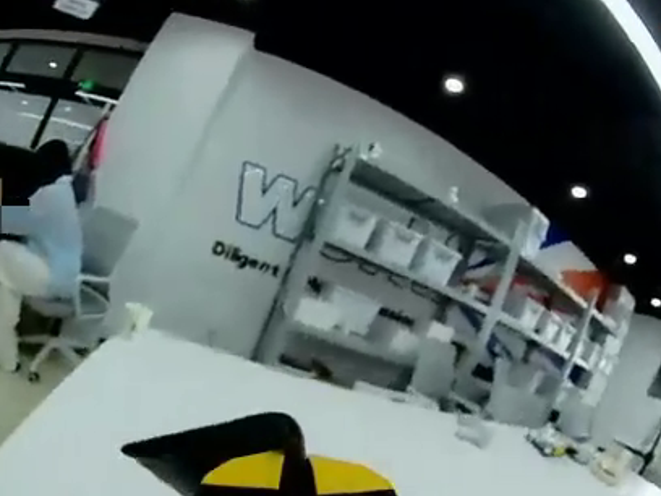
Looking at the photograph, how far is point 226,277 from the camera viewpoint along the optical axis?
2.465 meters

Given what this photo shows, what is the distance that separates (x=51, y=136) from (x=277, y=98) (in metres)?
2.200

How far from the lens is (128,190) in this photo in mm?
2048

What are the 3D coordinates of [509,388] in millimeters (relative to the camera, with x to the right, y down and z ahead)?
(853, 612, 1353)

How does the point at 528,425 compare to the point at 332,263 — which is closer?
the point at 528,425

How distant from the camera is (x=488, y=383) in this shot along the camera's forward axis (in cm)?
250.0

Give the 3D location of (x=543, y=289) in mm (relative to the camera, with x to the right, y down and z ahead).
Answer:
(2389, 363, 3300)

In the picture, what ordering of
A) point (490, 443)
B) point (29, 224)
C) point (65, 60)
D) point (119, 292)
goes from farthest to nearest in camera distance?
point (65, 60), point (119, 292), point (29, 224), point (490, 443)

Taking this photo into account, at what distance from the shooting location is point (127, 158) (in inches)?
79.73

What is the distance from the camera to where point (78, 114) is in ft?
8.010

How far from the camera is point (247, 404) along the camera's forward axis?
2.100 ft

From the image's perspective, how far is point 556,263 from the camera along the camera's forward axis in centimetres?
361.6

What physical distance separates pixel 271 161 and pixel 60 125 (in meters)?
2.148

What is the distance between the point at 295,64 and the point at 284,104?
0.401m

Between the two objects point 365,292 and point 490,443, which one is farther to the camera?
point 365,292

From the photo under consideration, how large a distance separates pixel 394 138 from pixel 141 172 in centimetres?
200.6

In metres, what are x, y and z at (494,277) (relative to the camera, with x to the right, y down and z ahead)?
(1.558, 0.234, 2.989)

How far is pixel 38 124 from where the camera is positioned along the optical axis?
2.297 metres

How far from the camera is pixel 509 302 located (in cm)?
287.1

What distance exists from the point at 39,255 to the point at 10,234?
24.4 centimetres

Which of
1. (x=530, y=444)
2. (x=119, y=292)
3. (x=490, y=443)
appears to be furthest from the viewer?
(x=119, y=292)

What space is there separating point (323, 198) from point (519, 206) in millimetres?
1785

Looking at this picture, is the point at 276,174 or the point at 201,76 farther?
the point at 276,174
